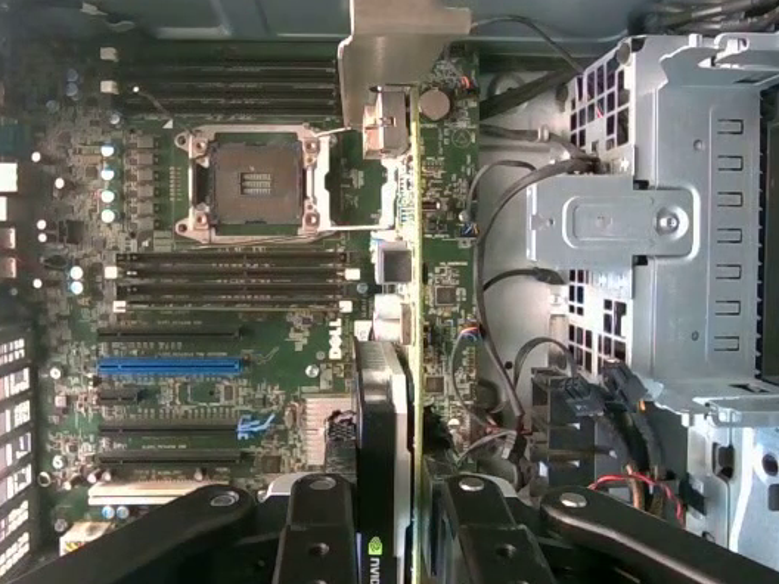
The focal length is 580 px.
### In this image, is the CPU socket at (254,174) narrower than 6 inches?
Yes

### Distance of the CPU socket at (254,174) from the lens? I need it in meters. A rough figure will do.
It's 0.37 meters away.

